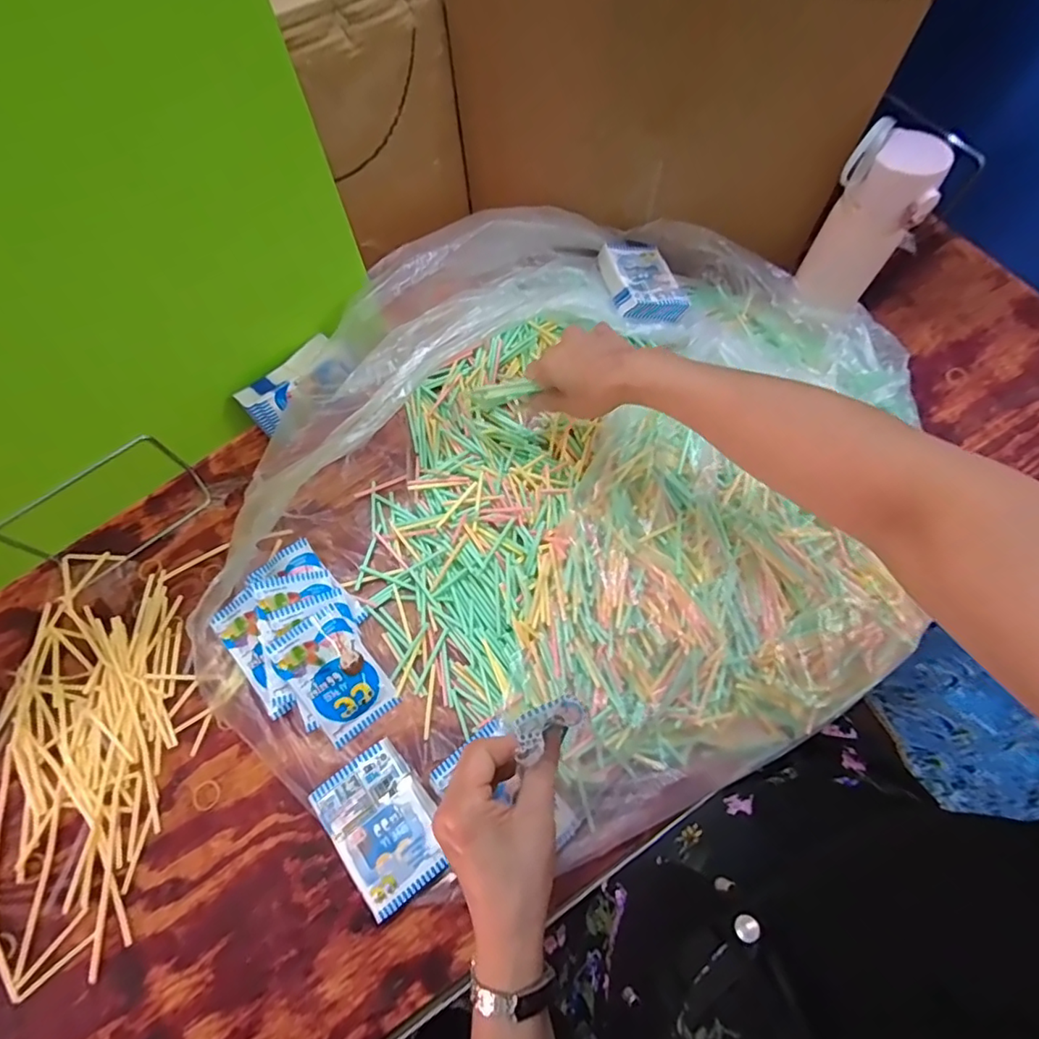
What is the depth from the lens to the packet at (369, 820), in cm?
43.7
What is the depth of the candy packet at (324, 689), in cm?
47.5
